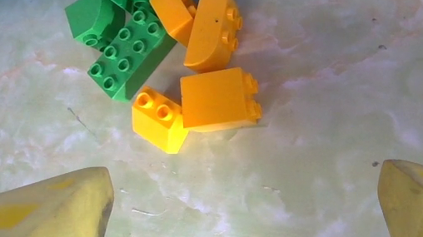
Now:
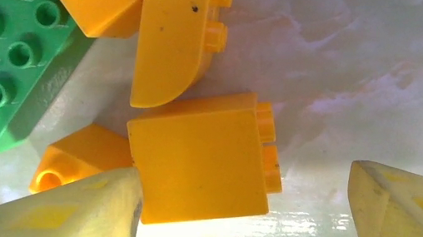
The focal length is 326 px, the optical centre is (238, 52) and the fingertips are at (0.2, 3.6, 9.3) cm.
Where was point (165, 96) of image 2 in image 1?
[199, 61]
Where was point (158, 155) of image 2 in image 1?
[194, 91]
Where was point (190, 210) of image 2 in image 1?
[208, 117]
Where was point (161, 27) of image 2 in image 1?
[201, 29]
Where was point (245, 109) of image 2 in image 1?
[237, 68]
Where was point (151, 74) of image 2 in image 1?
[194, 50]
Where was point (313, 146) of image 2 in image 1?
[284, 108]
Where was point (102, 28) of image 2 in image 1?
[175, 31]
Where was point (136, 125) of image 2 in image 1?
[184, 79]
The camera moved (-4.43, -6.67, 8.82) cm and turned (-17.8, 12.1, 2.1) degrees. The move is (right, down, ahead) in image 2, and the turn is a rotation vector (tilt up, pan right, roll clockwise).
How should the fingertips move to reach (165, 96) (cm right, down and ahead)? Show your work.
In image 1: (199, 61)
Lens distortion: small
With the camera's turn undone = (199, 61) rotated by (17.8, -12.1, -2.1) degrees = (121, -42)
Parallax in y = -42 - 96 = -138 px
Pixels from centre = -42 - 52 = -94 px
Depth = (focal length * move down - pixels from centre * move ahead) / parallax = (326 * (-6.67) - (-94) * 8.82) / (-138) = (-2174.42 - (-829.08)) / (-138) = -1345.34 / (-138) = 9.7 cm
Right of the camera = (x - centre x) * depth / focal length = (165 - 238) * 9.7 / 326 = -2.2 cm
Down from the camera = (y - centre y) * depth / focal length = (96 - 52) * 9.7 / 326 = 1.3 cm
From the fingertips = (right, down, depth) - fingertips = (-2.2, 1.3, 9.7) - (0.2, 3.6, 9.3) = (-2.4, -2.3, 0.4) cm
If I closed now, would that point be between the fingertips? no
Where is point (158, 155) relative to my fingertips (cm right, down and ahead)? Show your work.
In image 1: (194, 91)
Lens distortion: small
With the camera's turn undone = (194, 91) rotated by (17.8, -12.1, -2.1) degrees = (119, -9)
Parallax in y = -9 - 155 = -164 px
Pixels from centre = -9 - 52 = -61 px
Depth = (focal length * move down - pixels from centre * move ahead) / parallax = (326 * (-6.67) - (-61) * 8.82) / (-164) = (-2174.42 - (-538.02)) / (-164) = -1636.4 / (-164) = 10.0 cm
Right of the camera = (x - centre x) * depth / focal length = (158 - 238) * 10.0 / 326 = -2.5 cm
Down from the camera = (y - centre y) * depth / focal length = (155 - 52) * 10.0 / 326 = 3.2 cm
From the fingertips = (right, down, depth) - fingertips = (-2.5, 3.2, 10.0) - (0.2, 3.6, 9.3) = (-2.7, -0.4, 0.7) cm
If I closed now, would that point be between the fingertips? maybe
